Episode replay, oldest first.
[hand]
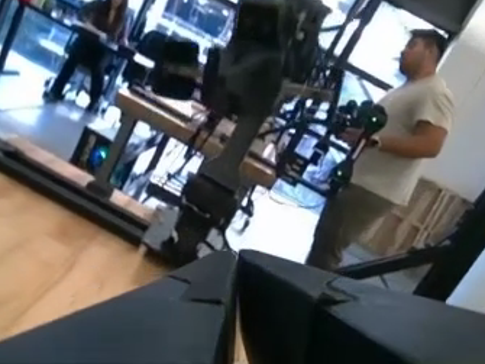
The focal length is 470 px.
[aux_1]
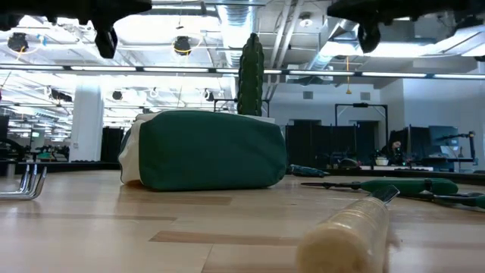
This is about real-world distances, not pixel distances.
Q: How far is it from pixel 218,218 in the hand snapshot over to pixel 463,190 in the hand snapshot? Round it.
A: About 186 in, straight-line.
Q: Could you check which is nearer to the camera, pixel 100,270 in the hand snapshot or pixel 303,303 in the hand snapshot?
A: Pixel 303,303 in the hand snapshot is closer to the camera.
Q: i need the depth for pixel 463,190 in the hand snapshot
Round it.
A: 193 in, roughly.
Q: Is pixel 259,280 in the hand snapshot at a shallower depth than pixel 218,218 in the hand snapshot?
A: yes
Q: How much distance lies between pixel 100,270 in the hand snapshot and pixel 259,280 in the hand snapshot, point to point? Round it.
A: My estimate is 23 in.
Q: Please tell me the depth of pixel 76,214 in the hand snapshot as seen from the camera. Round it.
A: 29 in, roughly.
